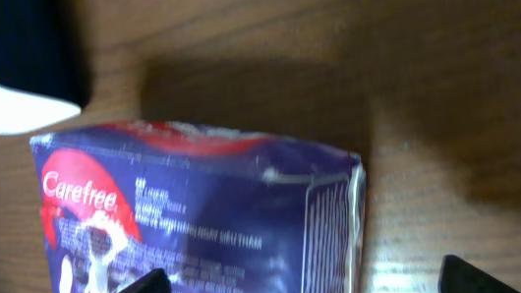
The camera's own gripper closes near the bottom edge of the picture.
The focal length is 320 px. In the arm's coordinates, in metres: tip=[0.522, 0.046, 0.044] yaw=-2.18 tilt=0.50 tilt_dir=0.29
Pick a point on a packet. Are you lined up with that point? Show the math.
Packet: pixel (226, 205)
Where the gripper would land: (296, 290)
Offset right in the picture: about -0.019 m
Offset up in the picture: about 0.026 m
Picture right, in the arm's axes = (cos(yaw), sin(yaw)) = (cos(-2.18), sin(-2.18)) = (-0.572, -0.820)
Picture up, in the arm's axes = (-sin(yaw), cos(yaw)) = (0.820, -0.572)
Move = offset right * picture right + offset up * picture up = -0.019 * (-0.572, -0.820) + 0.026 * (0.820, -0.572) = (0.032, 0.001) m
Target = tip + move = (0.522, 0.046) + (0.032, 0.001) = (0.554, 0.047) m
Length of the move = sqrt(0.032^2 + 0.001^2) = 0.032 m
Lined up (within 0.02 m)? 0.032 >= 0.02, so no
